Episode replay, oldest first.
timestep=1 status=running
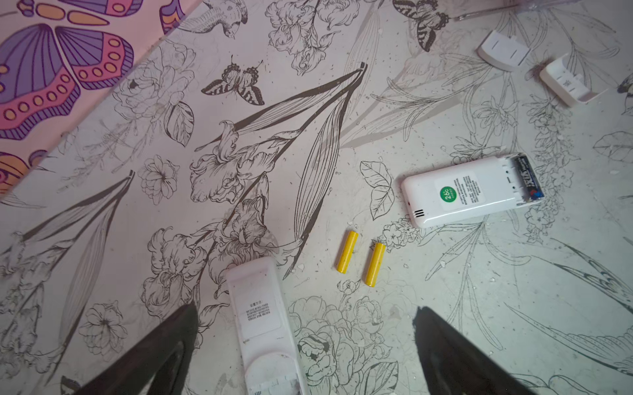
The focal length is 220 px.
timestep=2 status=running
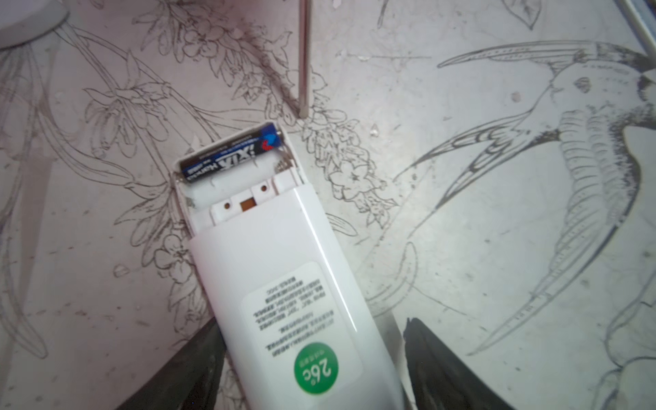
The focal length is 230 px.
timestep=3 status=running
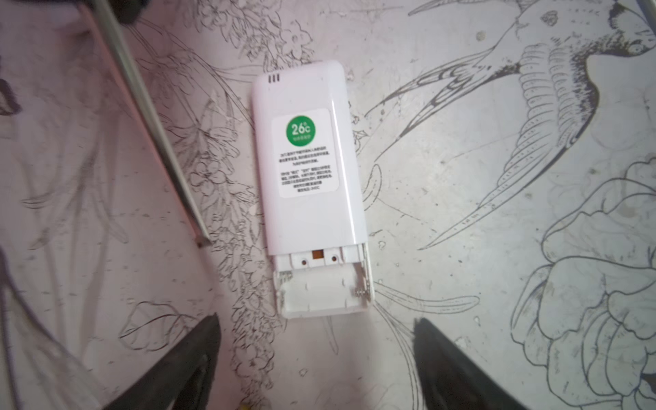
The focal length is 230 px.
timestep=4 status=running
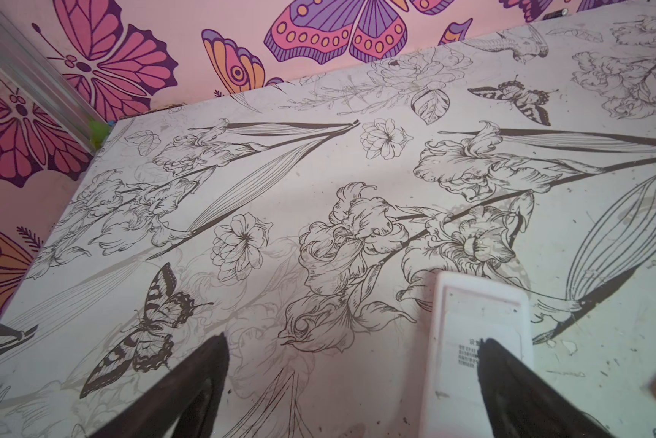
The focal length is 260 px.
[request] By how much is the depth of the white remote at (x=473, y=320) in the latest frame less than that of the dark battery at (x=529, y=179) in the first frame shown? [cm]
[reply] 7.0 centimetres
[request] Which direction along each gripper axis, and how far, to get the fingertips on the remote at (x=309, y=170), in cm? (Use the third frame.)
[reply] left 0.2 centimetres, up 4.6 centimetres, forward 5.5 centimetres
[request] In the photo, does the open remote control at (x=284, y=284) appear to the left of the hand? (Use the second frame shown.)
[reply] yes
